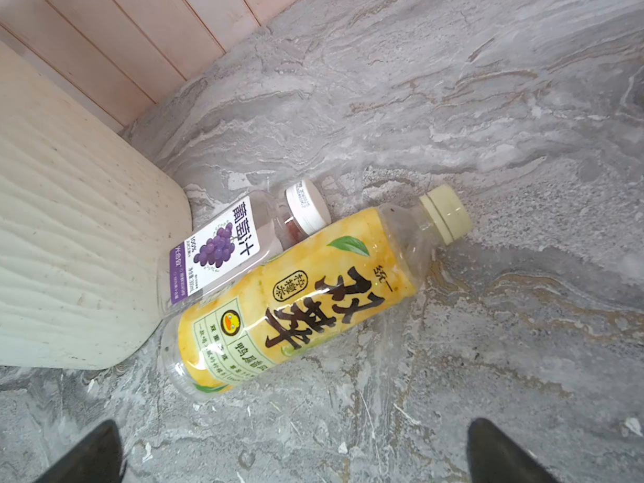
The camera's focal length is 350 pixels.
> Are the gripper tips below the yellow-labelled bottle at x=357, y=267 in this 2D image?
yes
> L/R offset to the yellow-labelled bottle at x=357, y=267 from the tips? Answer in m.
0.037 m to the right
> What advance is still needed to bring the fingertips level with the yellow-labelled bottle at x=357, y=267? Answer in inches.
4.1 in
